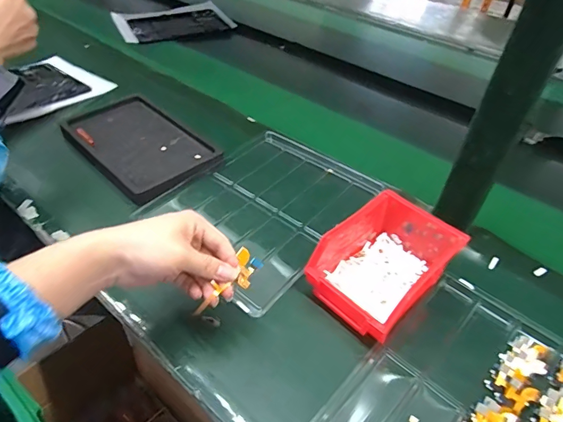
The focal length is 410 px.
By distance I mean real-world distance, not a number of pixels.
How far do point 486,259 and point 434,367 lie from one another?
17.8cm

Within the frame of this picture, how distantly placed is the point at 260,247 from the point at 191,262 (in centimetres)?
14.8

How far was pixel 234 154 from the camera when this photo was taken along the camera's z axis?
0.644m

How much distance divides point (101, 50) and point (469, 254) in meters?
0.898

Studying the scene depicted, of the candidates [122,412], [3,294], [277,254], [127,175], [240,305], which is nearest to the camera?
[3,294]

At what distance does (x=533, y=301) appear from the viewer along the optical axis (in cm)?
49.1

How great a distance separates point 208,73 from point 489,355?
82.8cm

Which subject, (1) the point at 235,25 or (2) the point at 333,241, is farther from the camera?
(1) the point at 235,25

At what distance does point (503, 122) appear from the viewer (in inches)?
17.06

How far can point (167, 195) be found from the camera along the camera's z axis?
22.21 inches

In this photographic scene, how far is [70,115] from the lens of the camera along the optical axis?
0.695 metres

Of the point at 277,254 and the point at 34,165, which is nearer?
the point at 277,254

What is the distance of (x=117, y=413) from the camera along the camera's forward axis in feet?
3.095

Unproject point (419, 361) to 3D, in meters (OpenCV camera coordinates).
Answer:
(0.135, 0.147, 0.416)

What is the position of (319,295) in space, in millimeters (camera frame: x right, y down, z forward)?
(40, 90, 446)

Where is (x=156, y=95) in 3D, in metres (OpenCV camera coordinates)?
(-0.241, -0.221, 0.781)

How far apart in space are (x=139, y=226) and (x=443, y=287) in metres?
0.344

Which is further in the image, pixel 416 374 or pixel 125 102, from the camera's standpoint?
pixel 125 102

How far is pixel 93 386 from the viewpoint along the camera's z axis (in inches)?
36.09

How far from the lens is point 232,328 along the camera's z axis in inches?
16.99

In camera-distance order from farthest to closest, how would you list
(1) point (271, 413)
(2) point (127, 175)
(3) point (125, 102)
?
1. (3) point (125, 102)
2. (2) point (127, 175)
3. (1) point (271, 413)

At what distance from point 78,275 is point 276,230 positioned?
257 mm

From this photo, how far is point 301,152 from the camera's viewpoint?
0.669m
